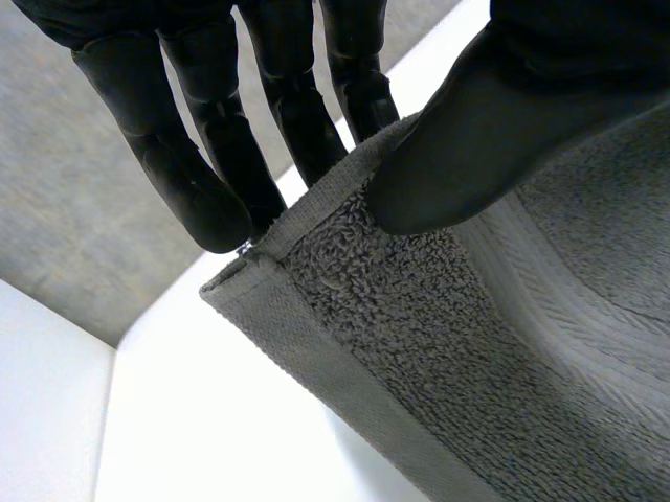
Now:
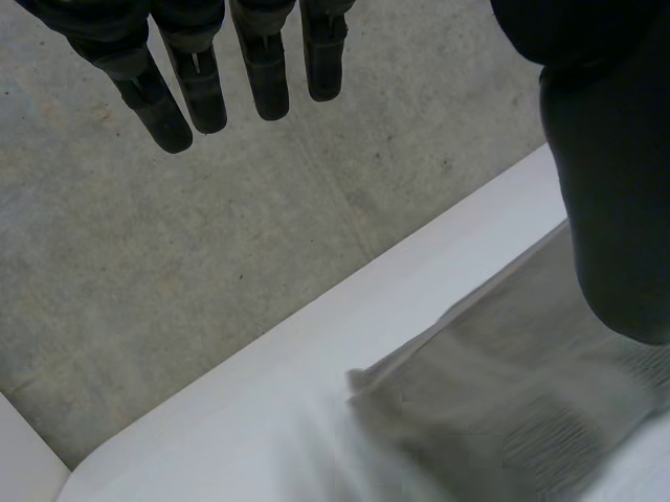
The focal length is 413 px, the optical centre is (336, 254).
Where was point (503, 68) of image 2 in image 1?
out of view
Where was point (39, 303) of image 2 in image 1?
[22, 198]
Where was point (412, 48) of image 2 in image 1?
out of view
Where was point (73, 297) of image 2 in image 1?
[57, 185]
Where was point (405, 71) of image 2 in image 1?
out of view
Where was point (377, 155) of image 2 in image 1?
out of view
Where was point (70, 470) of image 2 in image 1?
[114, 347]
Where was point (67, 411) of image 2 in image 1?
[91, 298]
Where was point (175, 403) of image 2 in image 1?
[195, 271]
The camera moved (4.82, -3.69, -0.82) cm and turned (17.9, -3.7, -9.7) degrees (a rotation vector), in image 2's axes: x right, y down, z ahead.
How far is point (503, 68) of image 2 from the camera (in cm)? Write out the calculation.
Match in image 1: out of view, so can't triangulate
Estimated depth ~ 78.6 cm
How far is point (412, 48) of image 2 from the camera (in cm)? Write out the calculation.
Match in image 1: out of view, so can't triangulate
Estimated depth ~ 72.7 cm
